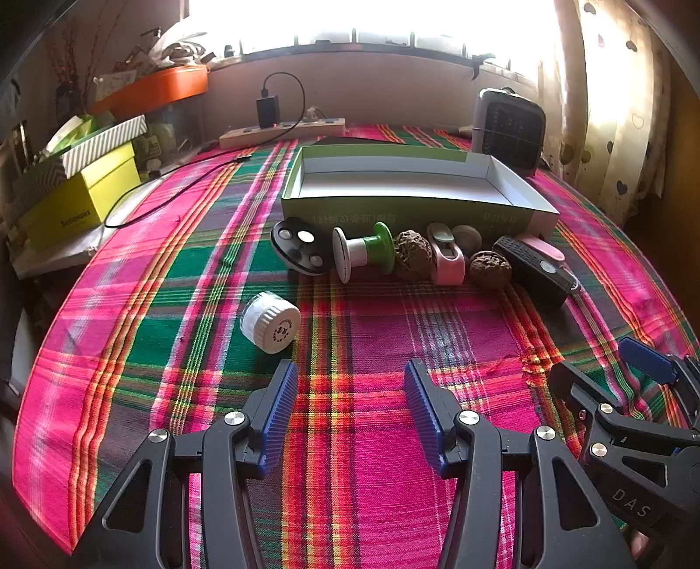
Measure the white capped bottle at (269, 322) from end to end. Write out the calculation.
Physical span ~ 2.6 cm
Edges: (254, 345), (286, 300)
Apparent span = sqrt((286 - 254)**2 + (345 - 300)**2) = 55 px
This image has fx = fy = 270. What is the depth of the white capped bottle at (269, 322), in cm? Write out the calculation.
Distance = focal length * physical span / apparent span = 270 * 2.6 / 55 = 12.8 cm
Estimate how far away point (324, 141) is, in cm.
38.0
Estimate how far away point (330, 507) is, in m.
0.084
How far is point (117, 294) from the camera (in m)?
0.166
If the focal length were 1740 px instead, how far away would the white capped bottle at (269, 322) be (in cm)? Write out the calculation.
Distance = focal length * physical span / apparent span = 1740 * 2.6 / 55 = 82.3 cm
